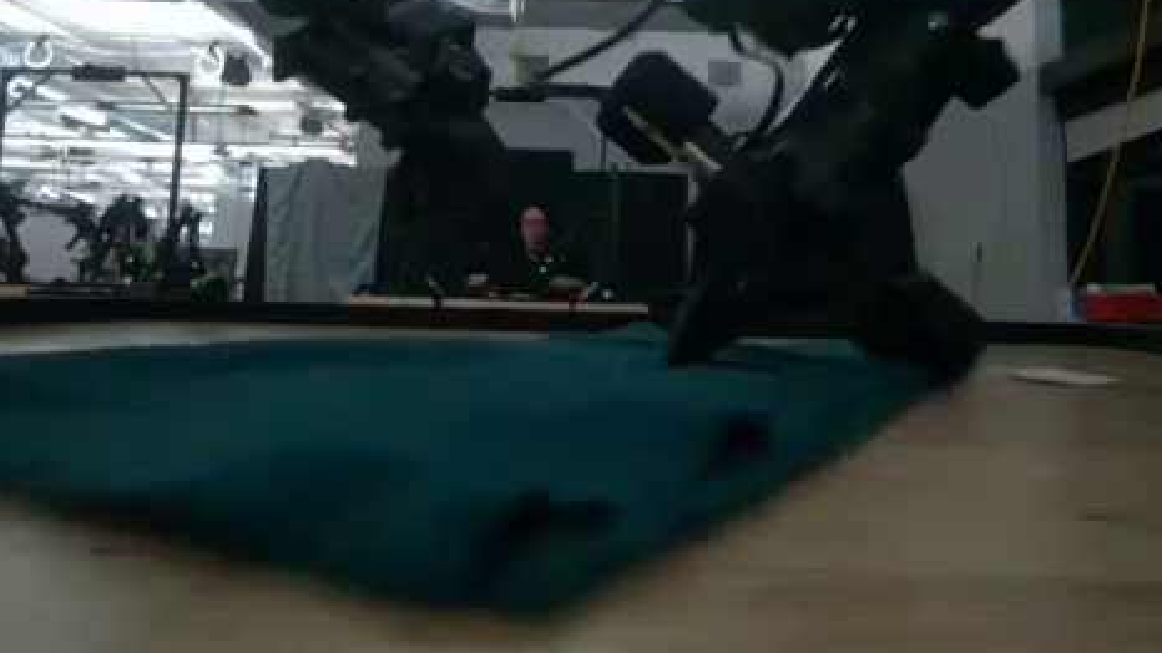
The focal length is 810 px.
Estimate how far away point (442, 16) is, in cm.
57.4
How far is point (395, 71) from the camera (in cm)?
62.3
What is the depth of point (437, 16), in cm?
57.2
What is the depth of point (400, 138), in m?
0.635
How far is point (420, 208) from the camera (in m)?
0.685
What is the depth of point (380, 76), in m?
0.620
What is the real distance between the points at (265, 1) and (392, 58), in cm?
10.9
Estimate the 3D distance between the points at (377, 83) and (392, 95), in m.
0.021
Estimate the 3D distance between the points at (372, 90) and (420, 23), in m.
0.085
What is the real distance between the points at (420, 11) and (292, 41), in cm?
11.2
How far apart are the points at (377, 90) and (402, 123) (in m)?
0.032
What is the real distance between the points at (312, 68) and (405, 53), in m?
0.115
